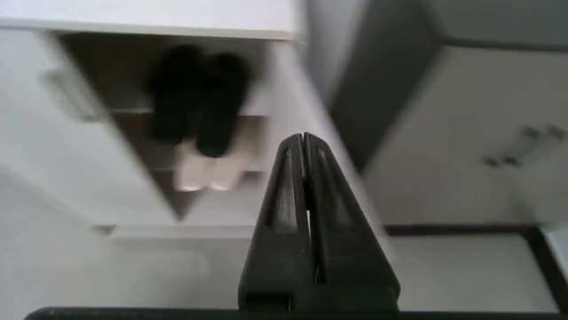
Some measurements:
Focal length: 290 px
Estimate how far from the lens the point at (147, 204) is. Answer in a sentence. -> The camera is 80.0 cm from the point at (147, 204).
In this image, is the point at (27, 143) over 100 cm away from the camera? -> no
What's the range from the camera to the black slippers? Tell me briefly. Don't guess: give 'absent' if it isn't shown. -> 53.5 cm or so.
